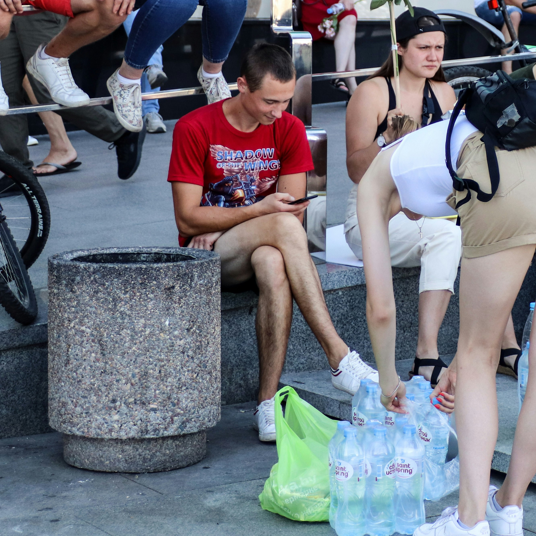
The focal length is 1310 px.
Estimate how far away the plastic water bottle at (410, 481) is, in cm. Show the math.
Edge pixels: (406, 416), (408, 534)
Actual span ~ 34.9 cm
Apparent span = sqrt((408 - 406)**2 + (534 - 416)**2) = 118 px
Distance from the camera = focal length * actual span / apparent span = 1310 * 34.9 / 118 = 387.4 cm
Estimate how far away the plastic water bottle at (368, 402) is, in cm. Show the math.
Edge pixels: (360, 380), (360, 432)
Actual span ~ 15.8 cm
Apparent span = 432 - 380 = 52 px
Distance from the camera = focal length * actual span / apparent span = 1310 * 15.8 / 52 = 398.0 cm
